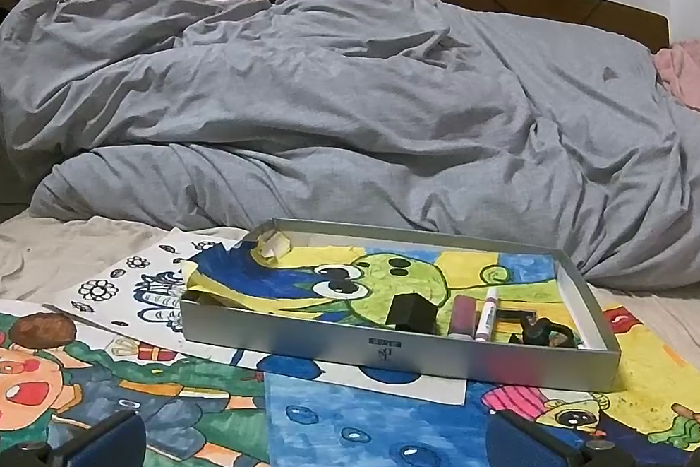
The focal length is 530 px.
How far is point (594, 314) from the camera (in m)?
0.429
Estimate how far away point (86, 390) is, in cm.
34.5
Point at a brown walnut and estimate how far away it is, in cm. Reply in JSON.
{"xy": [44, 330], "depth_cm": 41.6}
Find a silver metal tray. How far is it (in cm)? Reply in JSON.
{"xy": [395, 352], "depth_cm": 38.6}
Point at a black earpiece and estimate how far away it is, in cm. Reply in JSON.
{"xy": [541, 330], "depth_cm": 39.6}
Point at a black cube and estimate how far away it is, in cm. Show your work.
Location: (408, 311)
Opposite edges: (388, 309), (436, 315)
Size in pixels = √((436 - 388)² + (315 - 309)²) = 48 px
Real size ≈ 4.0 cm
Depth = focal length · real size / size in pixels = 530 · 4.0 / 48 = 44.2 cm
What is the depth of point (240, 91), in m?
0.684
